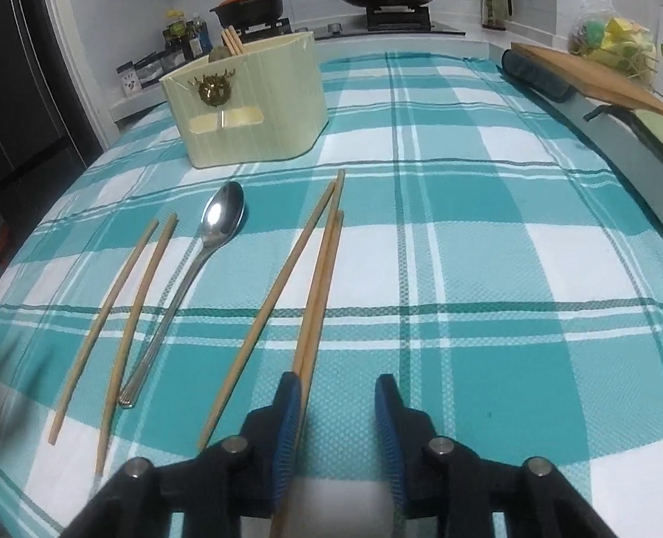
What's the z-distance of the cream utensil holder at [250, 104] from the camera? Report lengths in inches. 11.8 in
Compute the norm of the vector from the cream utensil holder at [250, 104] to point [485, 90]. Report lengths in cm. 38.8 cm
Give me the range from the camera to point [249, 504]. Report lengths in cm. 5.7 cm
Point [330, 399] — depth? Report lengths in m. 0.157 m
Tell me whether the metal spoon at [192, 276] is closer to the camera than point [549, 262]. No
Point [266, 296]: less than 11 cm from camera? No
